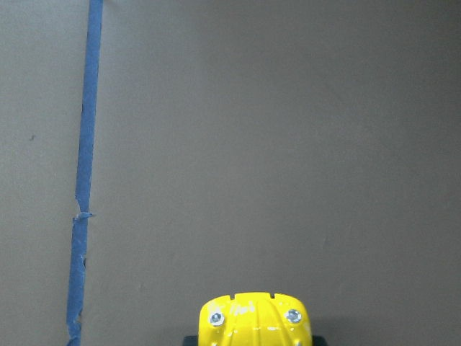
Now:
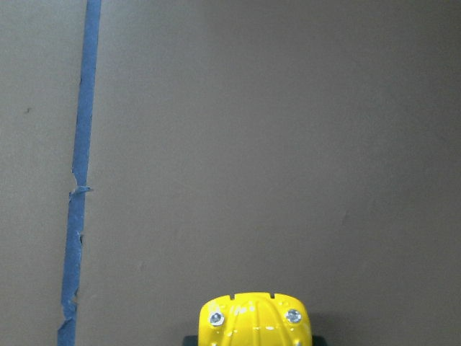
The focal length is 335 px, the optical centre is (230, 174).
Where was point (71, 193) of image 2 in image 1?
[75, 219]
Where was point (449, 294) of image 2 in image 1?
[416, 312]
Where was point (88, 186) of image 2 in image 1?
[90, 212]
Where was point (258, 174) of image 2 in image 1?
[248, 202]
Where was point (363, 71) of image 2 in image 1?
[345, 106]
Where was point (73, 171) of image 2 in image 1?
[76, 198]
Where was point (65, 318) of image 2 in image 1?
[70, 337]
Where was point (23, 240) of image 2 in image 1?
[29, 263]
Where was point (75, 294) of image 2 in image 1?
[80, 314]
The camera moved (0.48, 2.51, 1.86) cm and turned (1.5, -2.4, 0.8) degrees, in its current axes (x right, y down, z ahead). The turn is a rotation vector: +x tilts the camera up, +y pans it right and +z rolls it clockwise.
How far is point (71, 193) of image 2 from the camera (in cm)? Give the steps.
In image 1: (75, 219)
Lens distortion: small
Corrected for the turn = (75, 219) rotated by (-1.5, 2.4, -0.8) degrees = (92, 229)
Parallax in y = 229 - 193 = 36 px
Pixels from centre = 229 - 174 = 55 px
Depth = (focal length * move down - pixels from centre * move ahead) / parallax = (335 * 2.51 - 55 * 1.86) / 36 = (840.85 - 102.3) / 36 = 738.55 / 36 = 20.5 cm
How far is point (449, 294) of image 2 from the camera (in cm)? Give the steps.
In image 1: (416, 312)
Lens distortion: small
Corrected for the turn = (416, 312) rotated by (-1.5, 2.4, -0.8) degrees = (439, 323)
Parallax in y = 323 - 294 = 29 px
Pixels from centre = 323 - 174 = 149 px
Depth = (focal length * move down - pixels from centre * move ahead) / parallax = (335 * 2.51 - 149 * 1.86) / 29 = (840.85 - 277.14) / 29 = 563.71 / 29 = 19.4 cm
